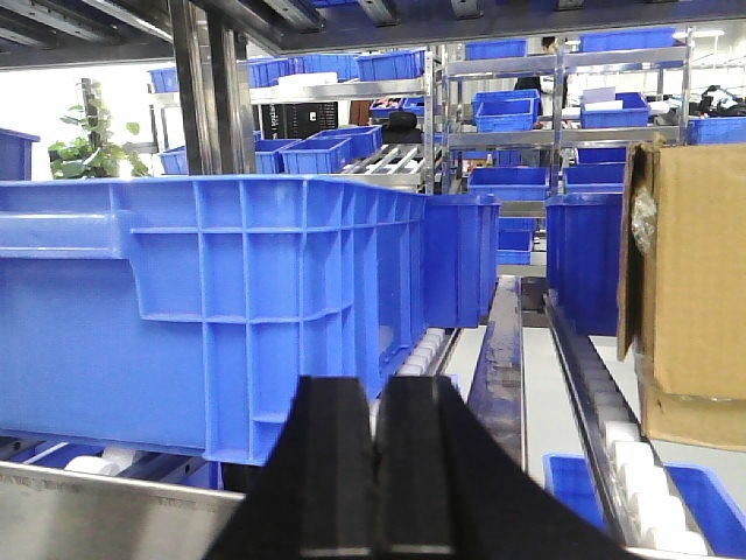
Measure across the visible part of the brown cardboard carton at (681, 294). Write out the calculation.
True size ≈ 19.9 cm
Edges: (681, 146), (681, 442)
Size in pixels = 442 - 146 = 296 px
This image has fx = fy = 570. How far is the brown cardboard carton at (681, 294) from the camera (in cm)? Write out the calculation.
Distance from the camera = focal length · true size / size in pixels = 570 · 19.9 / 296 = 38.3 cm
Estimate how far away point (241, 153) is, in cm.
103.7
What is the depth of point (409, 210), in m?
0.592
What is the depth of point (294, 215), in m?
0.325
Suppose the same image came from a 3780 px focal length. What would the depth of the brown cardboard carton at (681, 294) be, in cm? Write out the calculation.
Distance from the camera = focal length · true size / size in pixels = 3780 · 19.9 / 296 = 254.1 cm
